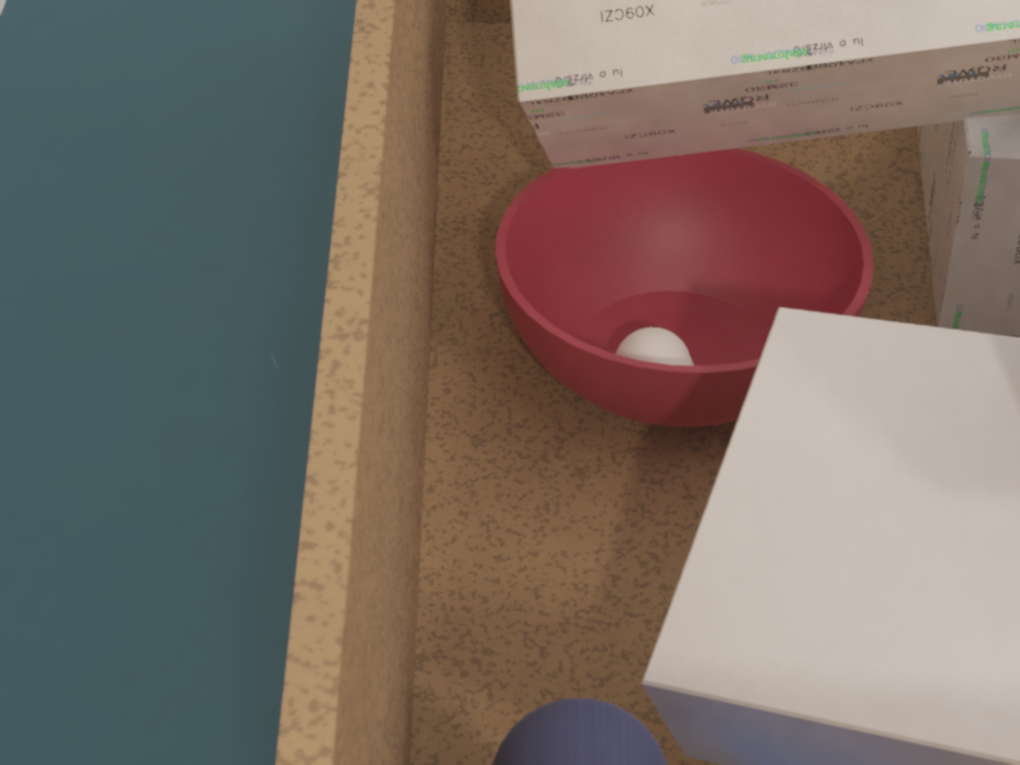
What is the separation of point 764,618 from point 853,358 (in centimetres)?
7.5

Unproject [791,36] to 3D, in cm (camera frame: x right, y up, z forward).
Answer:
(8.2, 10.1, 64.3)

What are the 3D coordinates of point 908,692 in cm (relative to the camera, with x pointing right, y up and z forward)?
(9.1, -7.1, 50.2)

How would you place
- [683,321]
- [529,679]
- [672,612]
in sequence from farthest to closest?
[683,321], [529,679], [672,612]

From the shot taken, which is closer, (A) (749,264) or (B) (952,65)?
(B) (952,65)

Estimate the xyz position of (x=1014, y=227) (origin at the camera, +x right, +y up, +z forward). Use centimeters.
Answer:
(16.1, 4.9, 70.0)

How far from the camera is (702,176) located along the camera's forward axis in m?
0.73

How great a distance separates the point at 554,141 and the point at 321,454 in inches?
13.41

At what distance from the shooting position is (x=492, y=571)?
2.120 feet

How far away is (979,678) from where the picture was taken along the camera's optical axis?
49.8 cm

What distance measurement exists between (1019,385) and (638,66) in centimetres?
17.0

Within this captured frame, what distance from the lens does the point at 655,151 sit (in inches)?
27.91

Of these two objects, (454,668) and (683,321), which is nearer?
(454,668)

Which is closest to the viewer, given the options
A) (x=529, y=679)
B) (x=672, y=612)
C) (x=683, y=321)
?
(x=672, y=612)

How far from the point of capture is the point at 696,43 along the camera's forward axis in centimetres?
64.8

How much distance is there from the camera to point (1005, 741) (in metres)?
0.49

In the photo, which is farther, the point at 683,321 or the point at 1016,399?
the point at 683,321

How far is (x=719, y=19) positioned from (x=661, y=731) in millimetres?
209

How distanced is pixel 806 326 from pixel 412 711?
6.00 inches

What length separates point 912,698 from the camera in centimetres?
50.1

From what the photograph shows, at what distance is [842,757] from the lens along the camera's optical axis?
1.706 feet

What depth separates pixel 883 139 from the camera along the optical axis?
0.81m

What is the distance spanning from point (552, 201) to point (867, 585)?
236 mm
